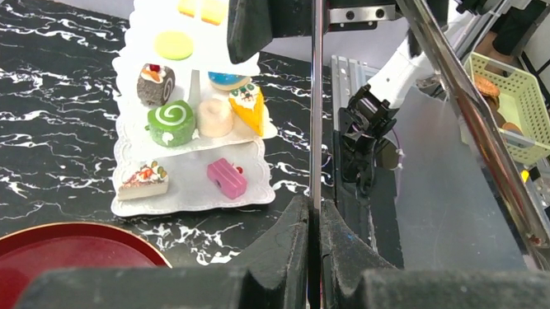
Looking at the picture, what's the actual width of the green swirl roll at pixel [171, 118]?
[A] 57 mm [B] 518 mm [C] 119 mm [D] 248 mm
[A]
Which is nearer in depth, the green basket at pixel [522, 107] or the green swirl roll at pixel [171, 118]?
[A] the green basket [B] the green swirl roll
[B]
